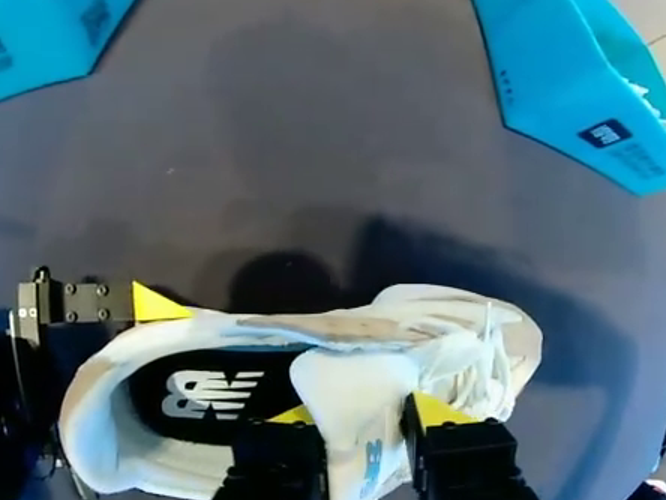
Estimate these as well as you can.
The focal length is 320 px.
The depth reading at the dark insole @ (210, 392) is 14.9 cm.
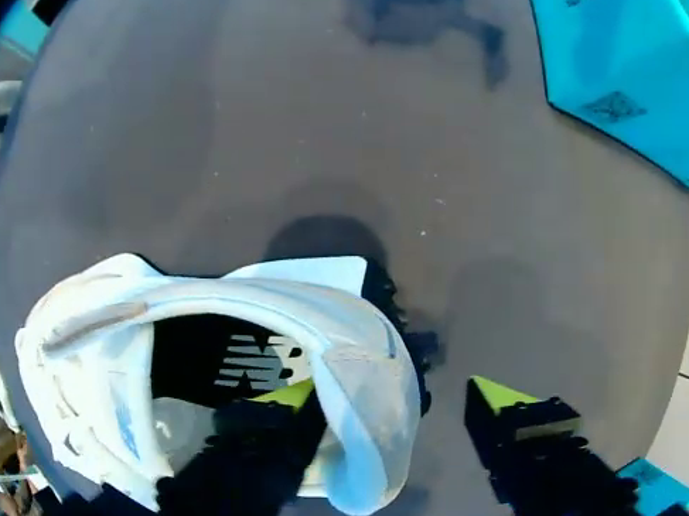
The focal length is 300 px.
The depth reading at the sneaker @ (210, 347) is 12.8 cm.
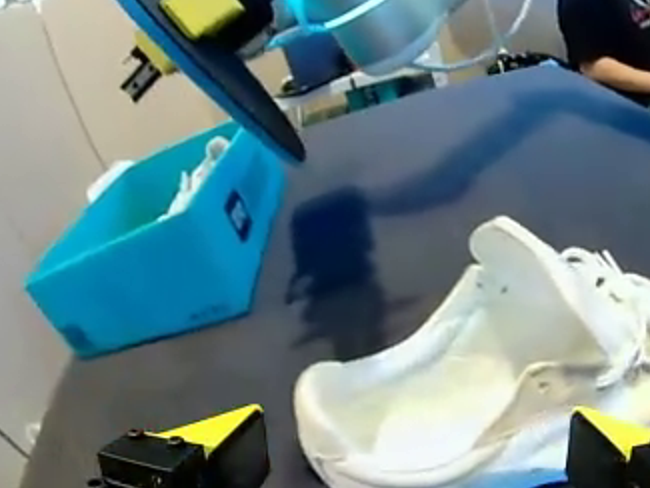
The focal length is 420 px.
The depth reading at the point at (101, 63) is 214.5 cm.
